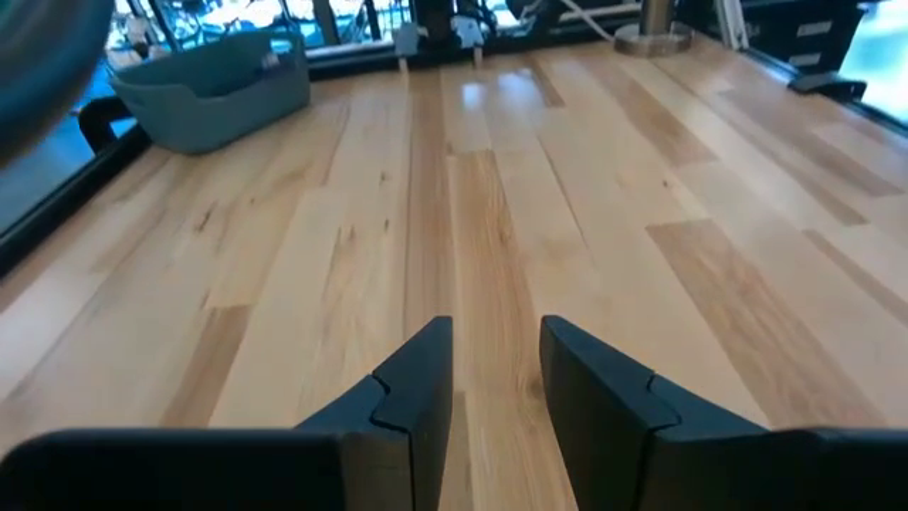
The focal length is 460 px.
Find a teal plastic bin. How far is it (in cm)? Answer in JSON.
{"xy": [196, 108], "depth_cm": 47.6}
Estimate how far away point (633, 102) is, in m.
0.480
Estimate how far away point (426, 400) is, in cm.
6.8
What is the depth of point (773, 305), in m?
0.251
